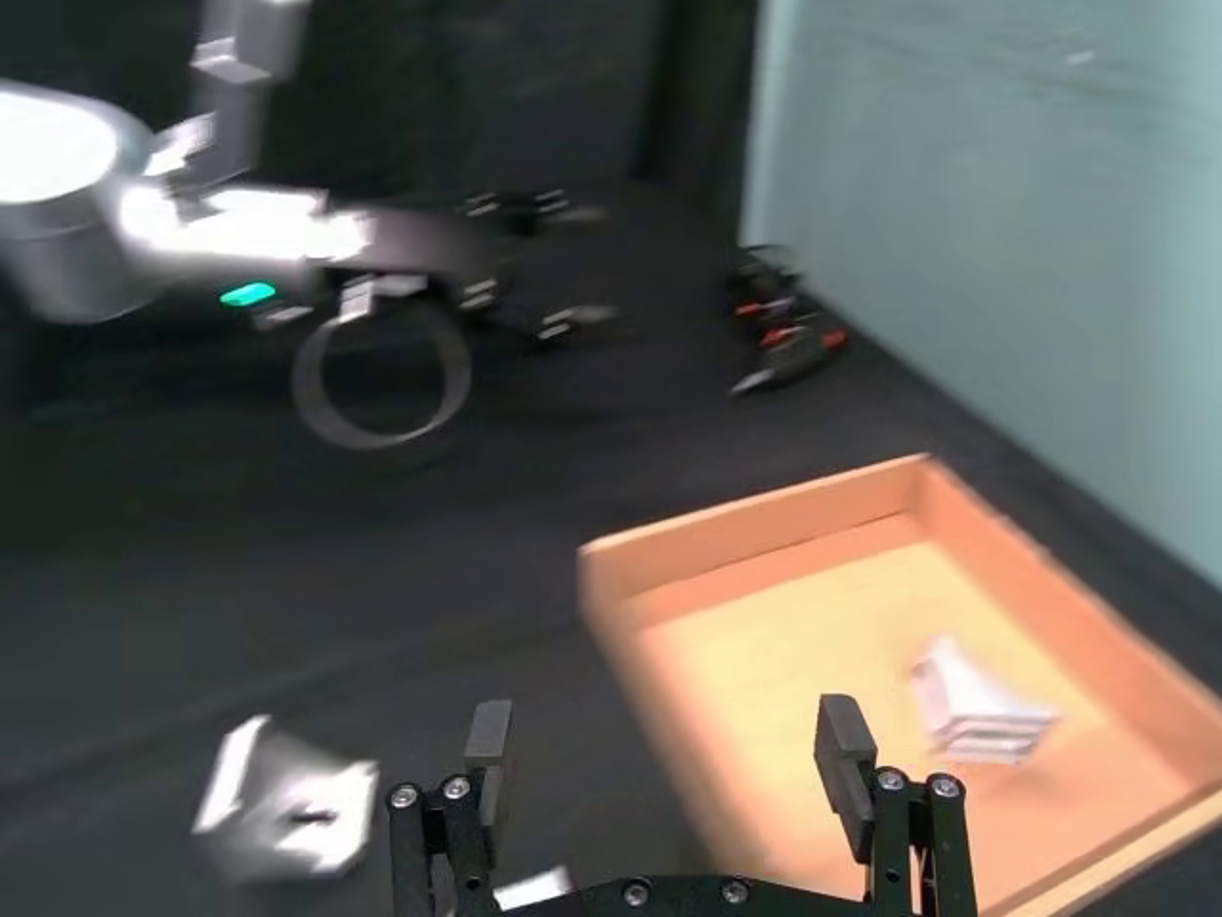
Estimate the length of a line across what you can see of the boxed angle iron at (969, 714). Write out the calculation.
Real span ≈ 3.8 cm
Opposite edges: (943, 753), (996, 677)
Span in pixels = sqrt((996 - 943)^2 + (753 - 677)^2) = 93 px
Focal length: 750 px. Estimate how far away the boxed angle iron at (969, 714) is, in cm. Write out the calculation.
Depth = focal length * real span / span in pixels = 750 * 3.8 / 93 = 30.6 cm
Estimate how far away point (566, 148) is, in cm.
91.8
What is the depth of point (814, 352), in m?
0.540
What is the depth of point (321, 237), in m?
0.376
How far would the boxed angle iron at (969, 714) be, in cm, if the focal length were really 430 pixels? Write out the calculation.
Depth = focal length * real span / span in pixels = 430 * 3.8 / 93 = 17.6 cm
